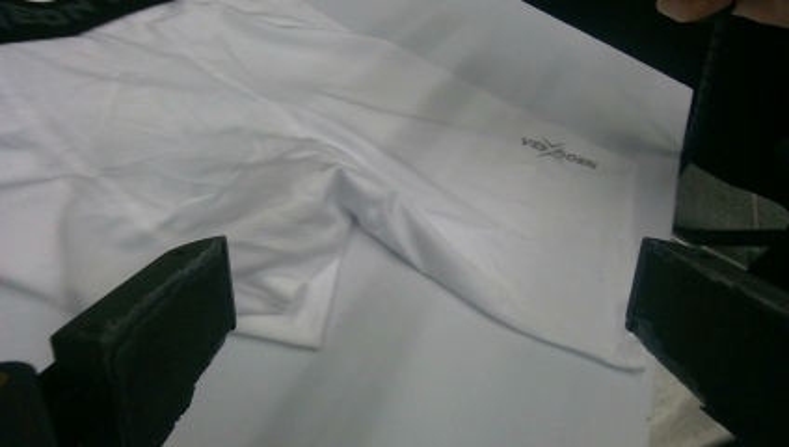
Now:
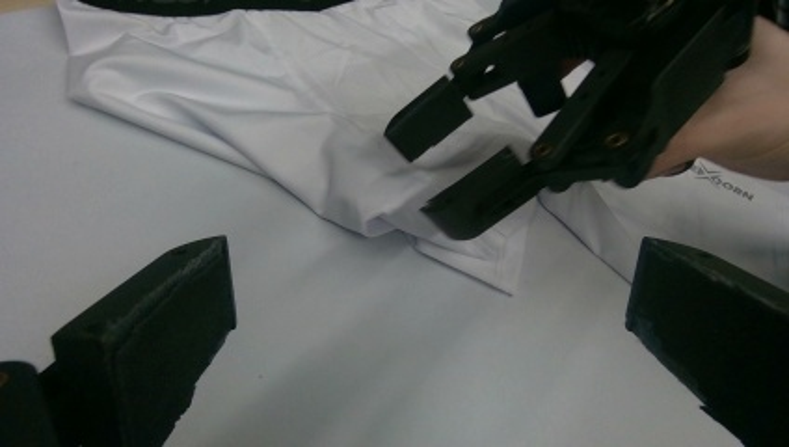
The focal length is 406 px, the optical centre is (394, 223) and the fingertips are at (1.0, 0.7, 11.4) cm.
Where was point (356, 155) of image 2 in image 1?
[96, 229]
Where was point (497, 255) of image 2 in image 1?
[294, 305]
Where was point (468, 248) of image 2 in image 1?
[256, 306]
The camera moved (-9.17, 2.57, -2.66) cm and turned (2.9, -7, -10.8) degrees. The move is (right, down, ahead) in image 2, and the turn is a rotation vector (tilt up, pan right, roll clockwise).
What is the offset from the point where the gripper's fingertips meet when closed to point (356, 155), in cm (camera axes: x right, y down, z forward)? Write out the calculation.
Same point in image 1: (96, 229)
Lens distortion: small
Without the rotation = (96, 229) rotated by (-2.9, 7, 10.8) degrees = (168, 201)
Parallax in x = 168 - 356 = -188 px
Pixels from centre = 168 - 394 = -226 px
Depth = (focal length * move right - pixels from centre * move ahead) / parallax = (406 * (-9.17) - (-226) * (-2.66)) / (-188) = (-3723.02 - 601.16) / (-188) = -4324.18 / (-188) = 23.0 cm
Right of the camera = (x - centre x) * depth / focal length = (356 - 394) * 23.0 / 406 = -2.2 cm
Down from the camera = (y - centre y) * depth / focal length = (155 - 223) * 23.0 / 406 = -3.9 cm
Offset = (right, down, depth) - fingertips = (-2.2, -3.9, 23.0) - (1.0, 0.7, 11.4) = (-3.2, -4.6, 11.6) cm
Between the fingers? no
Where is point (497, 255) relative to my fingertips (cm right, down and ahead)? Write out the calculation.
Same point in image 1: (294, 305)
Lens distortion: small
Without the rotation = (294, 305) rotated by (-2.9, 7, 10.8) degrees = (329, 309)
Parallax in x = 329 - 497 = -168 px
Pixels from centre = 329 - 394 = -65 px
Depth = (focal length * move right - pixels from centre * move ahead) / parallax = (406 * (-9.17) - (-65) * (-2.66)) / (-168) = (-3723.02 - 172.9) / (-168) = -3895.92 / (-168) = 23.2 cm
Right of the camera = (x - centre x) * depth / focal length = (497 - 394) * 23.2 / 406 = 5.9 cm
Down from the camera = (y - centre y) * depth / focal length = (255 - 223) * 23.2 / 406 = 1.8 cm
Offset = (right, down, depth) - fingertips = (5.9, 1.8, 23.2) - (1.0, 0.7, 11.4) = (4.9, 1.1, 11.8) cm
Between the fingers? no
